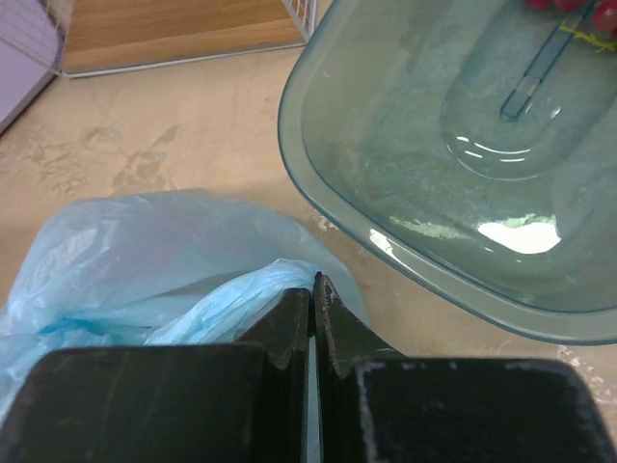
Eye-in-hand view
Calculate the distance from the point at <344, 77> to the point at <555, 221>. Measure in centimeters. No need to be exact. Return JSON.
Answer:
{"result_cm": 18}
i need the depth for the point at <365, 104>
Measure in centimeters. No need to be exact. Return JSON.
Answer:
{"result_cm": 31}
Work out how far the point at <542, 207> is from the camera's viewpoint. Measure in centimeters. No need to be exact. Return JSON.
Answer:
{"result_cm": 26}
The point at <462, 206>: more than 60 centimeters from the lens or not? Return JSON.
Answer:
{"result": false}
